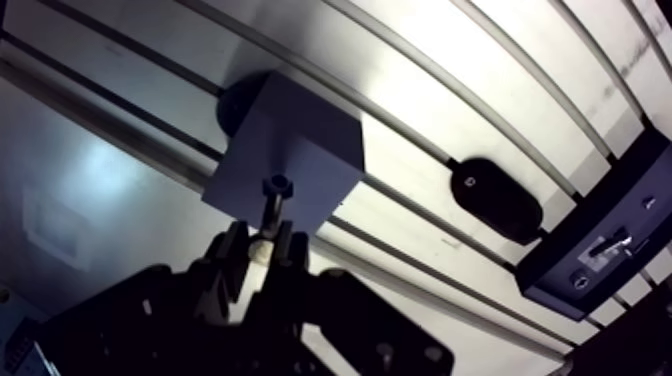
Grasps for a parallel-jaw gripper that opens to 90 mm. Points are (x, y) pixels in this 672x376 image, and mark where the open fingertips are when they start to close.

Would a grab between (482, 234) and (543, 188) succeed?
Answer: Yes

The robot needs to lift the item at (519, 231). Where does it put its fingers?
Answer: [[480, 233], [531, 175]]

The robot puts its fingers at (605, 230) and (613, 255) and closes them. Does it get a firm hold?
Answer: Yes

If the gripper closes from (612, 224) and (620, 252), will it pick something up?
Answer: Yes

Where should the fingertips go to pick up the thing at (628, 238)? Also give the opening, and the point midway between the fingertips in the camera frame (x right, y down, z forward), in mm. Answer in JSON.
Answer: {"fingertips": [[607, 231], [612, 253]], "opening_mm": 43, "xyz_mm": [289, 46, 320]}

